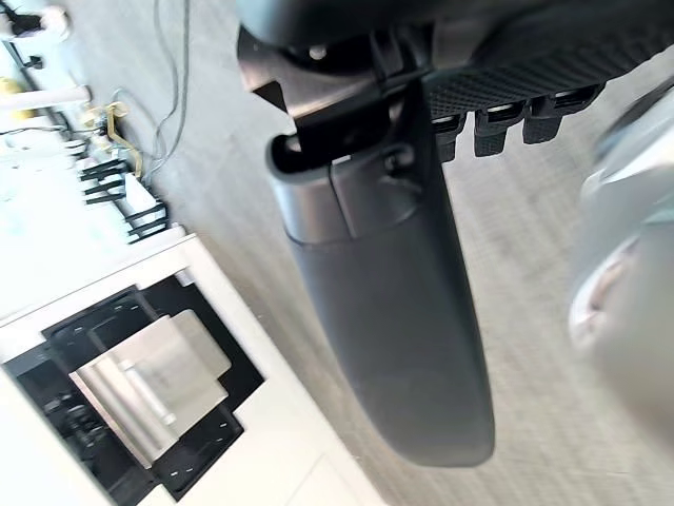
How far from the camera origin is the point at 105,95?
1.14 metres

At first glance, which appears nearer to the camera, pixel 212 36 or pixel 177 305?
pixel 212 36

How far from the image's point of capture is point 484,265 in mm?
679

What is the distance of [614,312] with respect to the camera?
0.587 ft

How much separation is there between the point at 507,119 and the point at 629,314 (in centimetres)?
14.7

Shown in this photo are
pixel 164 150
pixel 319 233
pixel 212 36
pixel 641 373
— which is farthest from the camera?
pixel 164 150

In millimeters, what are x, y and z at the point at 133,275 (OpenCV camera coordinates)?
(-749, 66, 1135)

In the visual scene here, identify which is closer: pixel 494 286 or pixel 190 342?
pixel 494 286

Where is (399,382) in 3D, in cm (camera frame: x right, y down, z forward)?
(1.1, 2.4, 6.2)

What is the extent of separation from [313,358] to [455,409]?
1183 mm

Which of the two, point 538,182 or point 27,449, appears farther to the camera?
point 27,449

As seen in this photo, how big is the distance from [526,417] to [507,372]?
0.456 feet

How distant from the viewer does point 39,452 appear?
2.963ft

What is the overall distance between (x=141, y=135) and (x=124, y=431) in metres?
1.02

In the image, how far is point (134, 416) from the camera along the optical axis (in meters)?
1.08

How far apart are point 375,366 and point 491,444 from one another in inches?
1.38

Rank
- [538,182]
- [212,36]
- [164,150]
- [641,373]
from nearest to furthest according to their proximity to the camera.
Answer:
[641,373] < [538,182] < [212,36] < [164,150]

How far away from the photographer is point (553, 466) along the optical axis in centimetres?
80.9

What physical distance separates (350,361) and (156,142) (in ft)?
4.26

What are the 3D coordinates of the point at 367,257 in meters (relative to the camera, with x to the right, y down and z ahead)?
(0.004, 0.000, 0.052)

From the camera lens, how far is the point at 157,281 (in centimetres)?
117.6

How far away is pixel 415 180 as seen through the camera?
1.88 inches

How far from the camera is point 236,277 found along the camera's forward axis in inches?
47.79
